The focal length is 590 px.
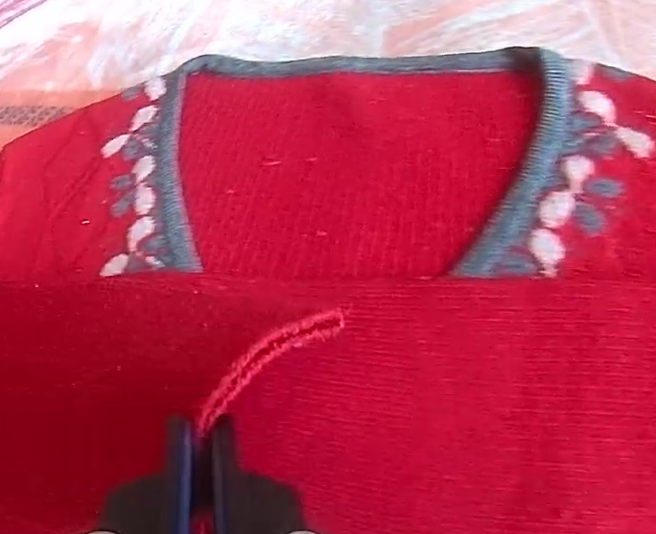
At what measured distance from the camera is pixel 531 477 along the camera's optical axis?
5.70 inches

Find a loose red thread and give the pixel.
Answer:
[283,338]

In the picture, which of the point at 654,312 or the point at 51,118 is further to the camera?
the point at 51,118

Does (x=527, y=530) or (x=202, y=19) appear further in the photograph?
(x=202, y=19)

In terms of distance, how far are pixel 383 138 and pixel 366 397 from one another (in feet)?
0.31

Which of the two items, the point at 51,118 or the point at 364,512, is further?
the point at 51,118

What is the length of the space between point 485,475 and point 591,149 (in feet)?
0.36

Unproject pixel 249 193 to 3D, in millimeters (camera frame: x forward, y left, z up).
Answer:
(218, 29, 28)

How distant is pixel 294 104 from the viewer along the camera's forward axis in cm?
23.0

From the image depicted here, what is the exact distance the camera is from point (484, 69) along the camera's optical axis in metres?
0.21

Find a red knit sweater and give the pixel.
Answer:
(532, 429)

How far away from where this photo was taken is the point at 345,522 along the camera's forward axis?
0.499ft

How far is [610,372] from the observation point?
15.2 centimetres

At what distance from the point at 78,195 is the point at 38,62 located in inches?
5.57

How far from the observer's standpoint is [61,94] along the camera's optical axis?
0.30 metres

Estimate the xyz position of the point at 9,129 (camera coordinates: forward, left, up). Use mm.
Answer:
(304, 184, 84)

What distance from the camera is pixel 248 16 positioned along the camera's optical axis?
272 millimetres

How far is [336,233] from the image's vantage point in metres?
0.20

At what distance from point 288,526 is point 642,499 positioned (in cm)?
10.6
